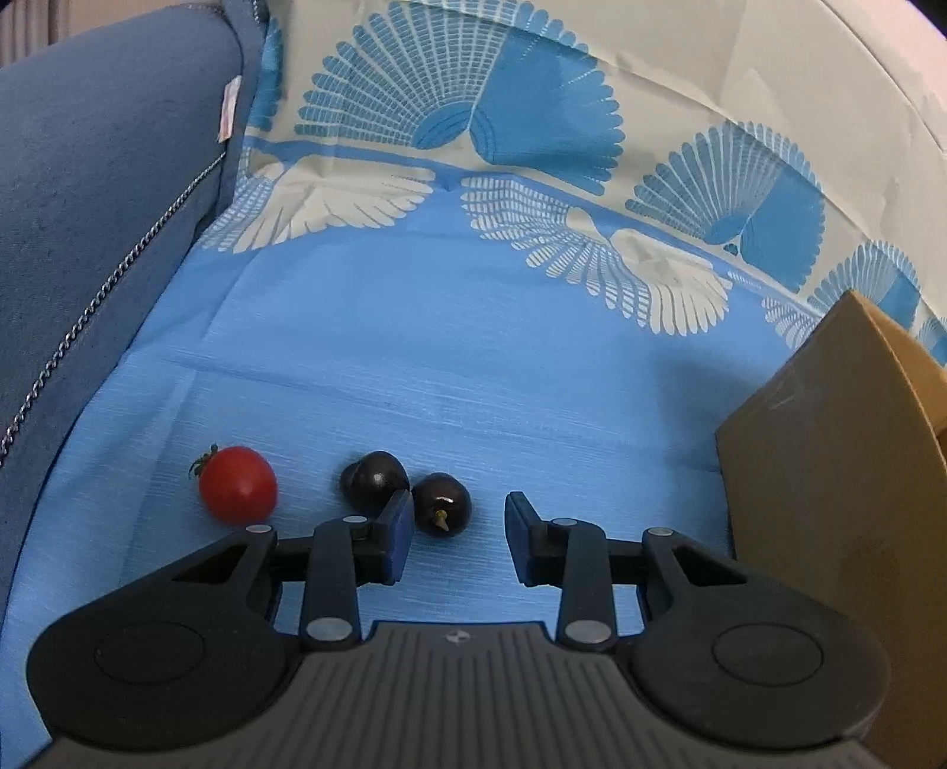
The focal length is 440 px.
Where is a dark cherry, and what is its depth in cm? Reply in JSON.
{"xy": [442, 500], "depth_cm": 16.8}
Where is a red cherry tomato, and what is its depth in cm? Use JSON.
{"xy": [235, 479], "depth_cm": 14.6}
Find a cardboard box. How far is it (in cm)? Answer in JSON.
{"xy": [833, 465], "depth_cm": 15.3}
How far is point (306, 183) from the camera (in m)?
0.320
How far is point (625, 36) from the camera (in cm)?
25.7
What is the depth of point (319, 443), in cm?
18.8
